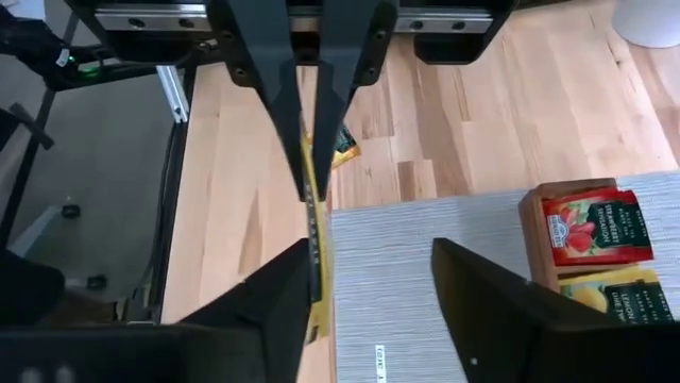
**By how much should the gripper move forward to bring its tips level with the red-labelled packet?**
around 200 millimeters

**For the next grasp on the red-labelled packet, shift left or shift right?**
right

